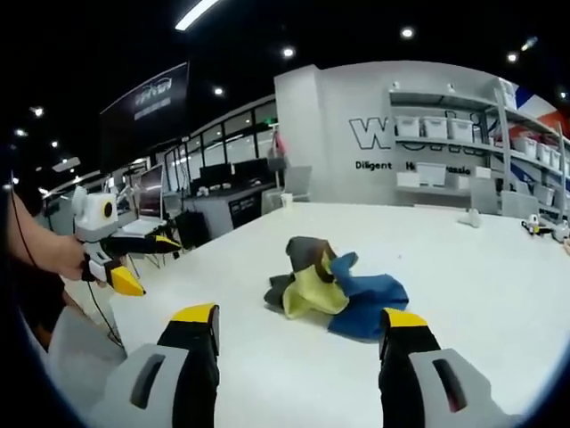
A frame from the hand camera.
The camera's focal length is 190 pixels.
Question: Pixel 378,141 vs pixel 270,132: is the first one farther from the camera? Answer yes or no.
Answer: No.

Question: which is deeper pixel 280,244 or pixel 276,182
Answer: The more distant is pixel 276,182.

Question: Has pixel 417,326 got more than 0.05 m of space between it and the camera? Answer yes or no.
Answer: Yes.

Question: Camera distance of pixel 414,293?
Answer: It's about 0.33 m away.

